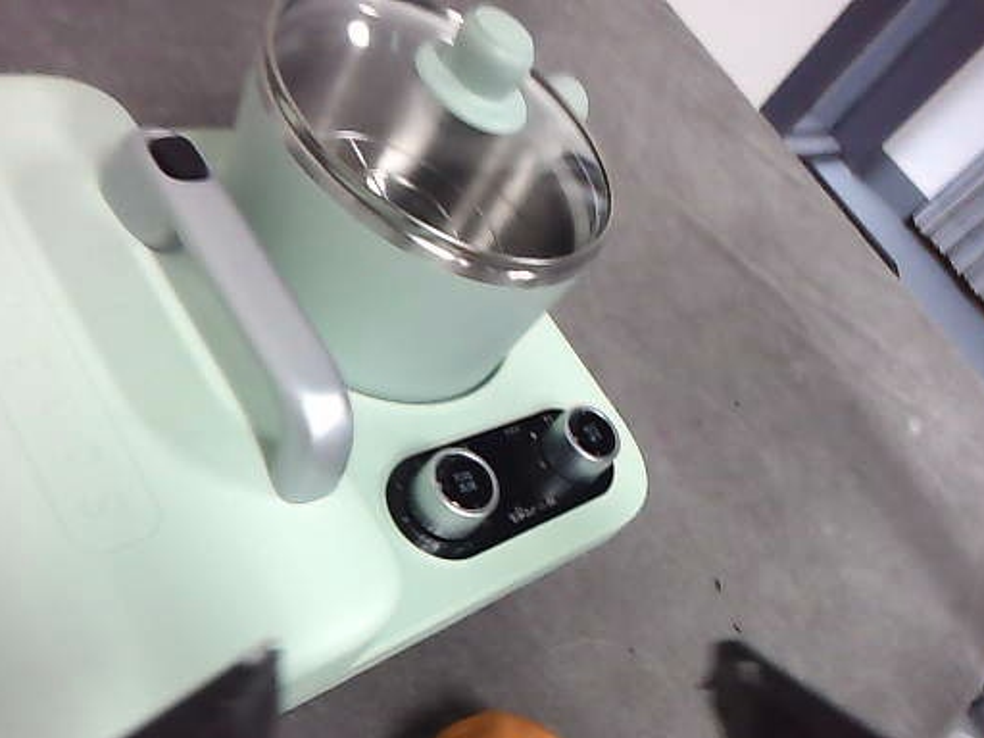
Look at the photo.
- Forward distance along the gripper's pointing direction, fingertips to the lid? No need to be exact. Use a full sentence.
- The axial distance from the jaws to the lid is 271 mm.
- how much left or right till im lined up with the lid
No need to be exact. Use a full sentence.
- Seen from the wrist camera, the lid is offset from the fingertips by 32 mm to the left.
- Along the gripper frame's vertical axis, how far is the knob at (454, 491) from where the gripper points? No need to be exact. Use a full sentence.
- The up/down offset of the knob at (454, 491) from the tool axis, in gripper coordinates, is 61 mm down.
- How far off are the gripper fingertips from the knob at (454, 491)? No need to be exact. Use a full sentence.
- The knob at (454, 491) sits 223 mm from the gripper's fingertips.
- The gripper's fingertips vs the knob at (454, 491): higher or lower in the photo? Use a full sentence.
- The gripper's fingertips are lower in the photo.
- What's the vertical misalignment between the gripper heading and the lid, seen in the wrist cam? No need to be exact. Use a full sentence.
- In gripper coordinates, the vertical delta from the gripper's pointing axis to the lid is 78 mm up.
